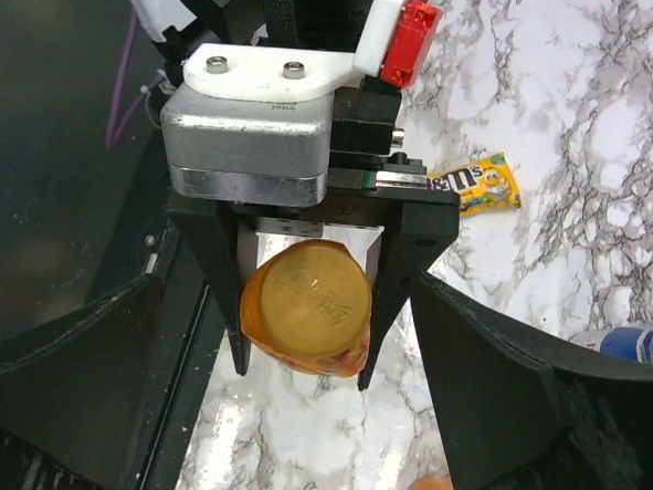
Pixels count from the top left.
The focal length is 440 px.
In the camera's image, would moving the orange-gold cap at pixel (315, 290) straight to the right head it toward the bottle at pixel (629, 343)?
Yes.

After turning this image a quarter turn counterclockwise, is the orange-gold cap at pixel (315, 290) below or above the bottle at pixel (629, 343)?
Below.

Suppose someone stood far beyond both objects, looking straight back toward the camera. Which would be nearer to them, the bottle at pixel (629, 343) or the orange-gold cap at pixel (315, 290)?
The bottle.

